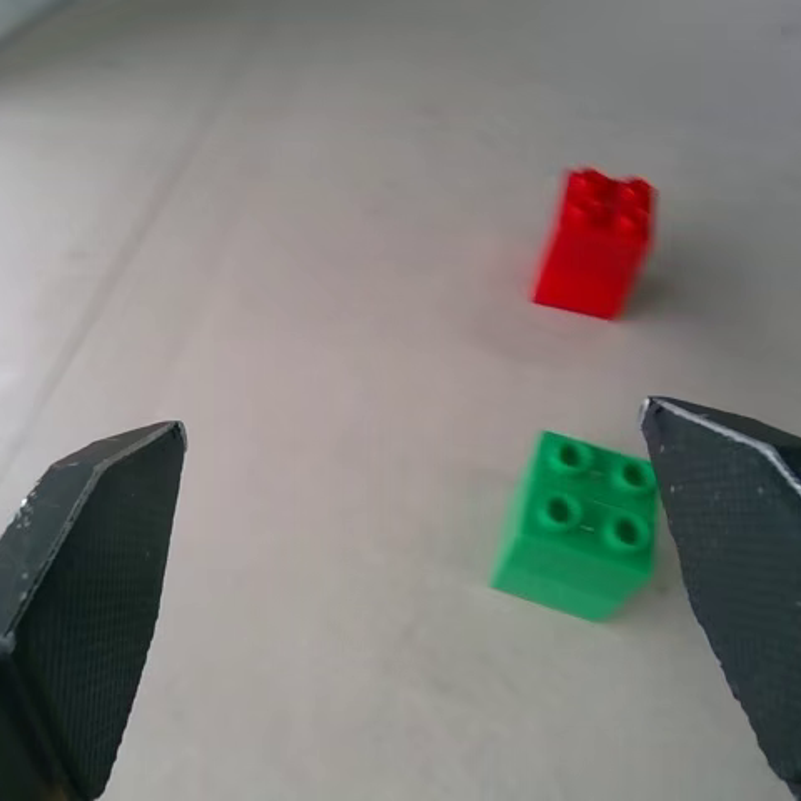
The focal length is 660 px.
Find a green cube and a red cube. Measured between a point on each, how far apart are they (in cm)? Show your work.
Green cube: at (578, 538), depth ~ 15.4 cm
Red cube: at (604, 229), depth ~ 21.5 cm
Gap in the image plane ~ 9.4 cm
Depth gap = 21.5 - 15.4 = 6.1 cm
Distance = sqrt(gap in the image plane**2 + depth gap**2) = sqrt(9.4**2 + 6.1**2) = 11.2 cm
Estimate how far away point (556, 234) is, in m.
0.221
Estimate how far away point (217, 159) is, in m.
0.289
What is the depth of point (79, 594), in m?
0.067
